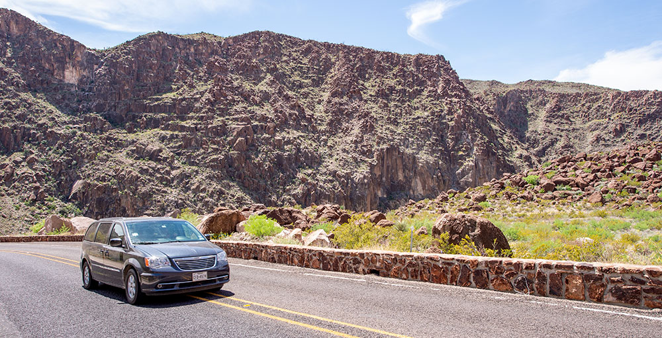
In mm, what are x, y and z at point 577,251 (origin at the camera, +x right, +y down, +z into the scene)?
(5883, 1974, 9531)

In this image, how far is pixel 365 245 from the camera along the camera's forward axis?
1325 centimetres

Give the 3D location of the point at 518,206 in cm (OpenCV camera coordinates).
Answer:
(1278, 253, 2730)

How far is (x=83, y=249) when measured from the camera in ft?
33.2

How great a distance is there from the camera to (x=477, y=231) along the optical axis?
13.3m

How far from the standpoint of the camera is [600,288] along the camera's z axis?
7258 millimetres

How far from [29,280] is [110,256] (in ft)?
14.6

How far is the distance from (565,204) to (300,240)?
702 inches

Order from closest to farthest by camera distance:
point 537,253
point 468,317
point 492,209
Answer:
1. point 468,317
2. point 537,253
3. point 492,209

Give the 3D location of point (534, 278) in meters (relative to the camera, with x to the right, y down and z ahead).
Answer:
(4.07, 2.18, 7.99)

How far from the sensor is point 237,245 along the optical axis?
51.2ft

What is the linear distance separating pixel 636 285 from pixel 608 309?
0.65m

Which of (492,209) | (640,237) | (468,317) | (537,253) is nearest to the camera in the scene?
(468,317)

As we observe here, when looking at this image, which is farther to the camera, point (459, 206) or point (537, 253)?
point (459, 206)

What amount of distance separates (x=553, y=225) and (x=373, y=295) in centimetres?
1586

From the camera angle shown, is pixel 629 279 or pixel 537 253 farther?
pixel 537 253

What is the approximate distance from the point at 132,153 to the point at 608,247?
76433mm

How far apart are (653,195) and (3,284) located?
2911 cm

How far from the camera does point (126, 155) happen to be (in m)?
72.7

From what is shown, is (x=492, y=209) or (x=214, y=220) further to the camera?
(x=492, y=209)

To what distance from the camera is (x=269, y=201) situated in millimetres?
78250

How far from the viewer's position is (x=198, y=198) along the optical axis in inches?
2724

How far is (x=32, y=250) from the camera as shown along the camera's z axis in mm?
21656
